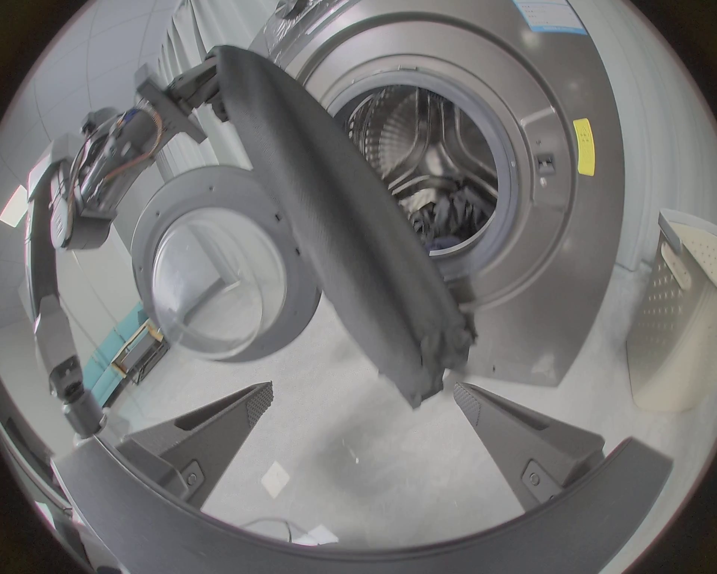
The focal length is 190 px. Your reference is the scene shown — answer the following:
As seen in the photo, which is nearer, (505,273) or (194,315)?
(505,273)

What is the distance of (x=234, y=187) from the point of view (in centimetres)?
29.9

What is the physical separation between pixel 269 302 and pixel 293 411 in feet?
1.34

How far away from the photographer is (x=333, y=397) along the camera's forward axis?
55.2cm

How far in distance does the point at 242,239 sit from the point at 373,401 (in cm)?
51.3

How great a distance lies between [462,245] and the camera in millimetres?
318

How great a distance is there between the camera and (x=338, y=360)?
672mm

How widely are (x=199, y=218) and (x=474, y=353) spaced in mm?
618

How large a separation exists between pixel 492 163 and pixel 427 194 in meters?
0.19

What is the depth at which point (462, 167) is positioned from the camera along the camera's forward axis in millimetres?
400

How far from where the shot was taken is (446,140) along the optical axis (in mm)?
376

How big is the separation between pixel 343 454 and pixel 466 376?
0.37 m

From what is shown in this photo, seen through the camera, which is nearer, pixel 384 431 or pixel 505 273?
pixel 505 273

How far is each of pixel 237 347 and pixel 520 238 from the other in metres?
0.56

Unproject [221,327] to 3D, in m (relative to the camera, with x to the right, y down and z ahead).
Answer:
(-0.327, 0.098, 0.397)

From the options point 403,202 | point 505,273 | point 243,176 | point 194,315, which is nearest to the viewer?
point 505,273

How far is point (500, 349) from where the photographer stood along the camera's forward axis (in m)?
0.32

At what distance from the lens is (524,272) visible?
0.22 m

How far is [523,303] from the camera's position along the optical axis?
24.0 centimetres

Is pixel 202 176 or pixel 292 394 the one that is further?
pixel 292 394

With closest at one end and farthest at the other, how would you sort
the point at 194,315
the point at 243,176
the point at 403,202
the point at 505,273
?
the point at 505,273 < the point at 243,176 < the point at 194,315 < the point at 403,202

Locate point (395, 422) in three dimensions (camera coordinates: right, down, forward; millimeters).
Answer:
(90, 343, 423)

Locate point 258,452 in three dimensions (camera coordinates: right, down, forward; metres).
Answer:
(-0.323, 0.531, 0.455)
